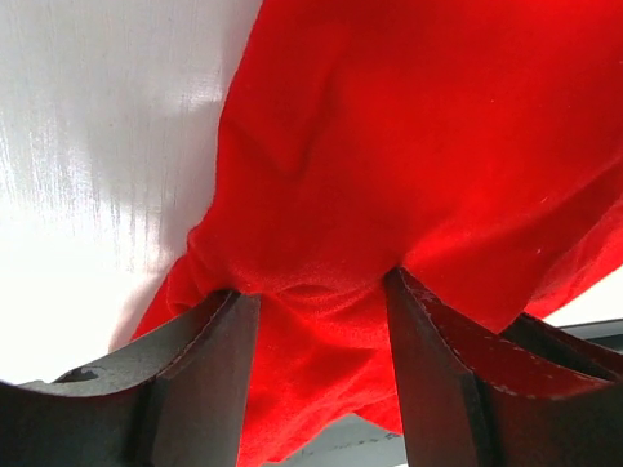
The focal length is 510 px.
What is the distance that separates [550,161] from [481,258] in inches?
1.49

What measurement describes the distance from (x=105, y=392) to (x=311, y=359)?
0.118 metres

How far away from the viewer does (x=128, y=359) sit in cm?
8.4

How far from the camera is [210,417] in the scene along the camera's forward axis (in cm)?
9.6

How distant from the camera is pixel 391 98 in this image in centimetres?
11.0

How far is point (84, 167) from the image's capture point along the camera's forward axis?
10.7 centimetres

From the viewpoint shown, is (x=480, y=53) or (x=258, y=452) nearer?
(x=480, y=53)

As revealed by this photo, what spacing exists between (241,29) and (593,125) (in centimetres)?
10.0

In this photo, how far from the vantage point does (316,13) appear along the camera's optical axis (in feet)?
0.305

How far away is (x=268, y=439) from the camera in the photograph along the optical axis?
0.195 meters

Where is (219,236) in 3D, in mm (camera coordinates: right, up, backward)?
(-23, -1, -125)

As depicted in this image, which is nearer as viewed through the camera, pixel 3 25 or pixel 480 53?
pixel 3 25

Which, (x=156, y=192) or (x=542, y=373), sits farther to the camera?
(x=156, y=192)

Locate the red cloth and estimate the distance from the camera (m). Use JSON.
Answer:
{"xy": [464, 94], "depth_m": 0.116}

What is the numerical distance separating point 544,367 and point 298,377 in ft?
0.354

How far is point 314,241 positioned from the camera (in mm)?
130

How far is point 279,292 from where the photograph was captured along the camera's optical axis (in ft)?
0.469

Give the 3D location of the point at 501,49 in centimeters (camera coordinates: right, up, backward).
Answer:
(4.1, 4.0, -11.1)
